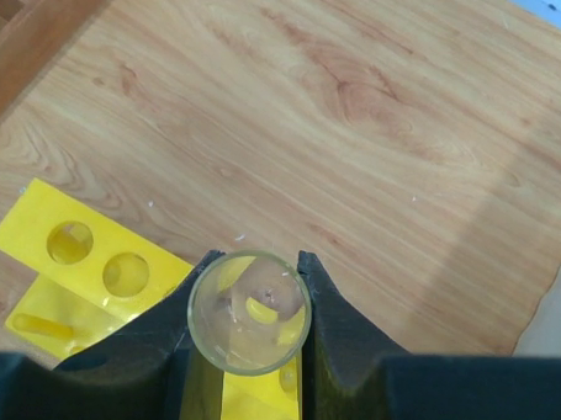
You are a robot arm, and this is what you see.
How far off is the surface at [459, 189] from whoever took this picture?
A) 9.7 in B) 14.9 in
B
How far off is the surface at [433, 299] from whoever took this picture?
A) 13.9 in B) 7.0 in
A
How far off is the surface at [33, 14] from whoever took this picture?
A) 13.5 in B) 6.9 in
A
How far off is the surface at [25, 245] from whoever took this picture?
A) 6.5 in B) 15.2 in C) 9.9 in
C
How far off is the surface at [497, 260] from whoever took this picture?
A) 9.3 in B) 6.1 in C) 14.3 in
C
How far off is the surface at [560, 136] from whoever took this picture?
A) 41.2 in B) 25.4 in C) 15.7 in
C
